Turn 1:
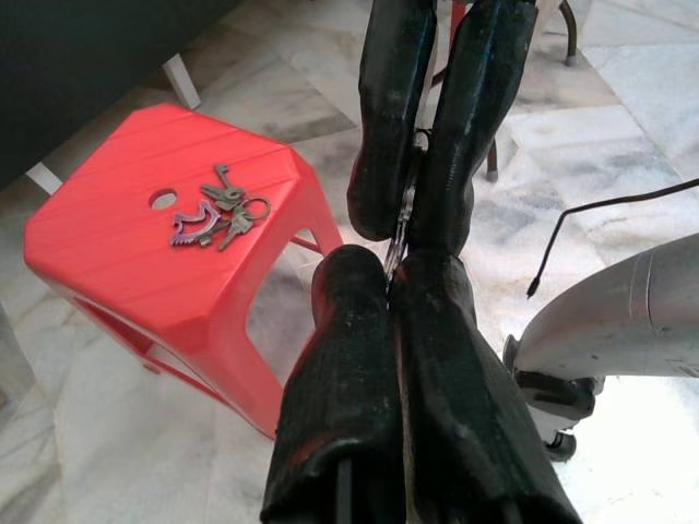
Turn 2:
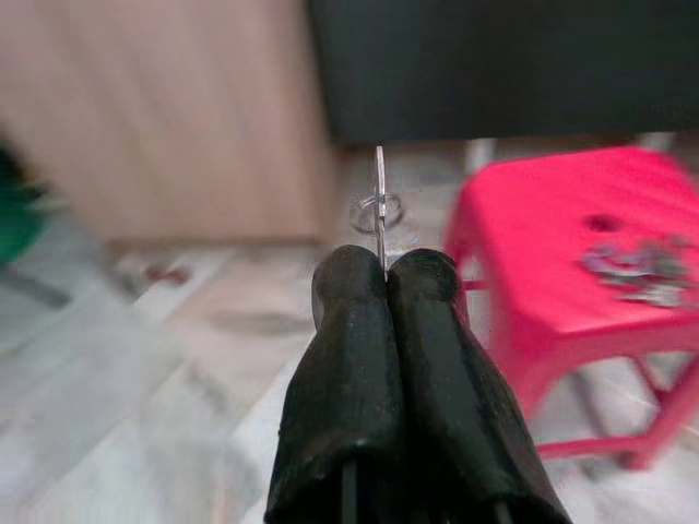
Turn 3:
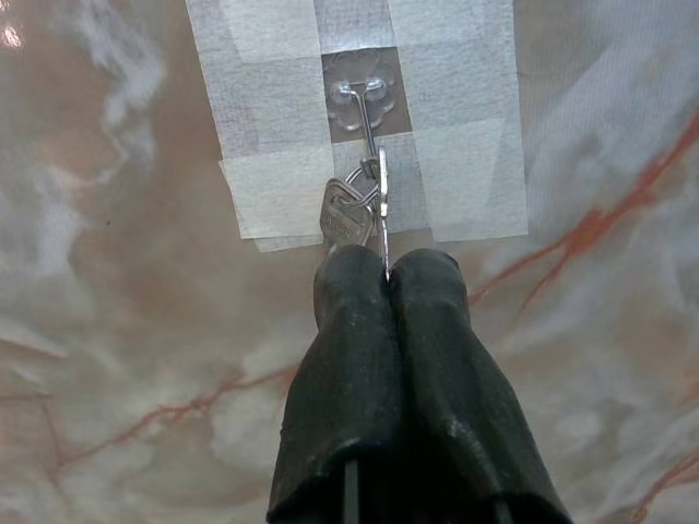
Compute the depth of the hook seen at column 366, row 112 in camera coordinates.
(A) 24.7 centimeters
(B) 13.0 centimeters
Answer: B
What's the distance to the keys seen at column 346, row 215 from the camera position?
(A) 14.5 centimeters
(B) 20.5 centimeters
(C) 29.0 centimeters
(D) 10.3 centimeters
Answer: A
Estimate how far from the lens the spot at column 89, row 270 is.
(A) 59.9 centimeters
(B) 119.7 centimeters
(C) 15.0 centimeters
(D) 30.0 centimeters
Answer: C
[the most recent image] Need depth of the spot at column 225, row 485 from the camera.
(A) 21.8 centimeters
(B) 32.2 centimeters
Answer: A
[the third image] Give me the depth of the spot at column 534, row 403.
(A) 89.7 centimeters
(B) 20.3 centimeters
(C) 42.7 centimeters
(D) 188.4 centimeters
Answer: B
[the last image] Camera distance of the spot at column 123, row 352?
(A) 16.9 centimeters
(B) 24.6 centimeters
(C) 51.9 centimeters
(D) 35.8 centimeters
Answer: A
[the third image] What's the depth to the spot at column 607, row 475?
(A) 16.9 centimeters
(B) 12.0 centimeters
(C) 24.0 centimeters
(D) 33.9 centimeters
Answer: C
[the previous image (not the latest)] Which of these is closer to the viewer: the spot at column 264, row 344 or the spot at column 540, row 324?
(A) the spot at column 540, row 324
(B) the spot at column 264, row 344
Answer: A
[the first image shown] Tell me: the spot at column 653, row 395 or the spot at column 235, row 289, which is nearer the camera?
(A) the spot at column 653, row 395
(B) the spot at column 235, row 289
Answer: B
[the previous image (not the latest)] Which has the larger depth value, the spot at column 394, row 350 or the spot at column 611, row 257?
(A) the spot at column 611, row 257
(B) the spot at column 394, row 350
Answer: A
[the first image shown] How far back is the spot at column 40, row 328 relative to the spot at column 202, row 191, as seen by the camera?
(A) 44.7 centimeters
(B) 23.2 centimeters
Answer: A
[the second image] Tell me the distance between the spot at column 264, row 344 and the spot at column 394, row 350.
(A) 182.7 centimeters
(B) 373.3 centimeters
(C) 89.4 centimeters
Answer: C
